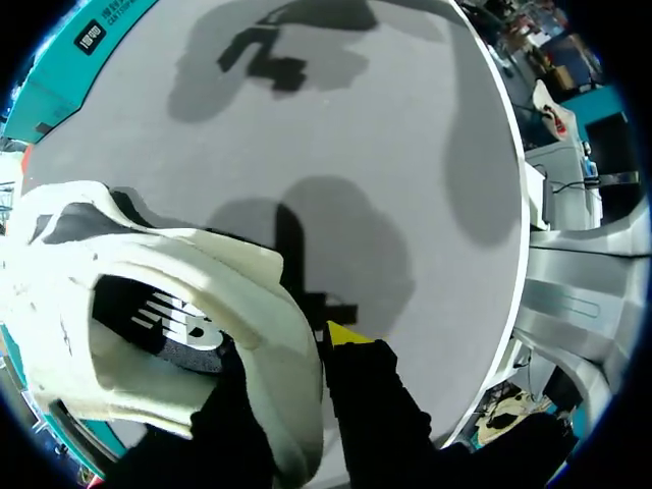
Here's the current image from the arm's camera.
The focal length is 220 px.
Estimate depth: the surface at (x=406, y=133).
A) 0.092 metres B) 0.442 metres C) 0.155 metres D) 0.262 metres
C
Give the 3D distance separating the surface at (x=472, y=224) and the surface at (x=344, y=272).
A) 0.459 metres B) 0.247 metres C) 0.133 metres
C
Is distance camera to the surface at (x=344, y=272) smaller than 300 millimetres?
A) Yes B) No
A
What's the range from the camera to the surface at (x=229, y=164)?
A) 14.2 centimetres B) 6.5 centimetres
A
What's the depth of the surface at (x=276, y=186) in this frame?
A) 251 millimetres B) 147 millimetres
B
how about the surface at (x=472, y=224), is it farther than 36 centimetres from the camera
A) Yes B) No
B
